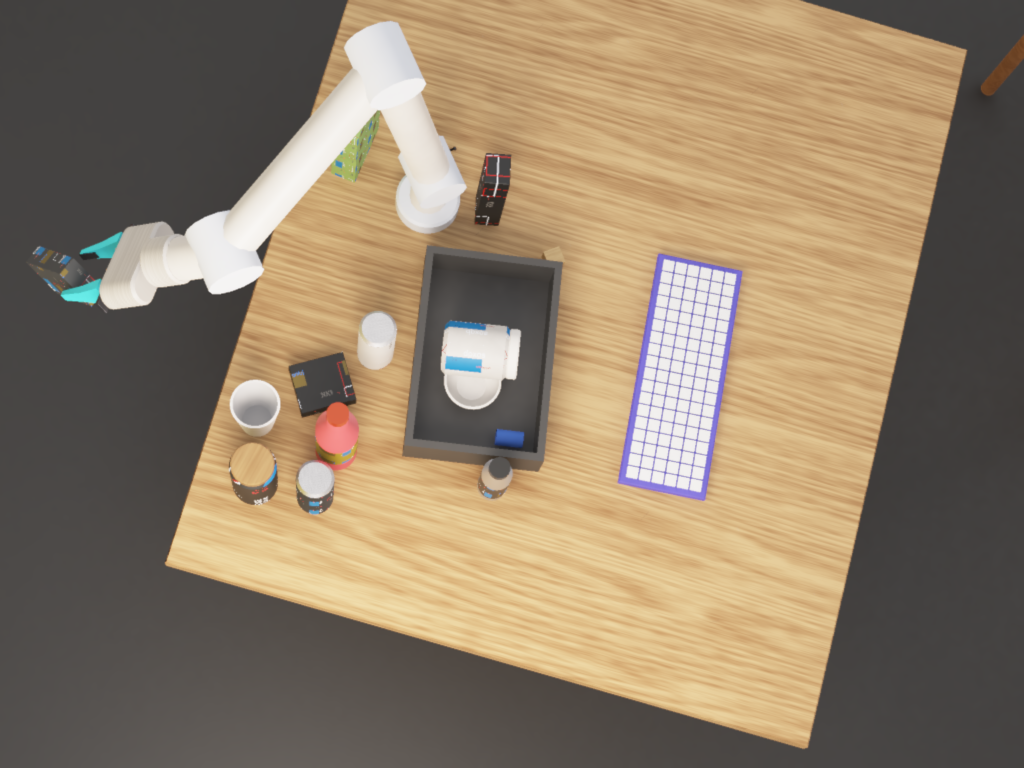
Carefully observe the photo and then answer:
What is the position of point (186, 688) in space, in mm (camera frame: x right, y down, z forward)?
(-555, 519, 3339)

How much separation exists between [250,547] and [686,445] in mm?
650

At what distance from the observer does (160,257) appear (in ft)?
8.064

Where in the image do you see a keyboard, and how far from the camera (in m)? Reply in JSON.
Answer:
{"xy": [680, 377], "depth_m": 2.898}

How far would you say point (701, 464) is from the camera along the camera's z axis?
2868 millimetres

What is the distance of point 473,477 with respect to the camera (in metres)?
2.848

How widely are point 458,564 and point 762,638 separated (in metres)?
0.452

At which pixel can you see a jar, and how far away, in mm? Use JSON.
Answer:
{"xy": [480, 350], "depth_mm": 2779}

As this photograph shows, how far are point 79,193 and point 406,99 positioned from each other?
1331 millimetres

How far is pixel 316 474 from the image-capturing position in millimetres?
2691

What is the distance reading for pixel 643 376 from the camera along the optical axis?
9.501 feet

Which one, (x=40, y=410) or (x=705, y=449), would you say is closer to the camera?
(x=705, y=449)

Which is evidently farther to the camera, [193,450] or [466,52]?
[193,450]

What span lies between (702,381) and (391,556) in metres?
0.527

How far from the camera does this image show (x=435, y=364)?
2881 millimetres

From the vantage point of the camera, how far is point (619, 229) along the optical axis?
2964mm

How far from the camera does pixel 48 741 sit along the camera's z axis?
329.5cm

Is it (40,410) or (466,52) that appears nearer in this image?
(466,52)

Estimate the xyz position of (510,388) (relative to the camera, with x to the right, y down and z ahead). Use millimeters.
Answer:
(-2, 7, 2883)
